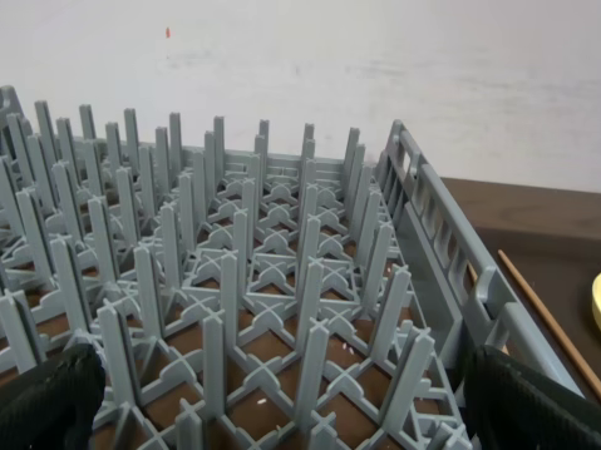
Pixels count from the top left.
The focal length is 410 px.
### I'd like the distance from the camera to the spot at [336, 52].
Estimated at 21.0 inches.

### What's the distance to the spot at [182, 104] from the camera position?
It's about 22.5 inches away.

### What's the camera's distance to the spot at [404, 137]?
Depth: 17.7 inches.

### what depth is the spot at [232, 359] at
Approximately 11.1 inches.

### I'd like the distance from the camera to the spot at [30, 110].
About 22.9 inches.

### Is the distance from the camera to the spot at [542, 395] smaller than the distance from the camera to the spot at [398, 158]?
yes

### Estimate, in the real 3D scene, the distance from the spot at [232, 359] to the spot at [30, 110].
roughly 21.1 inches

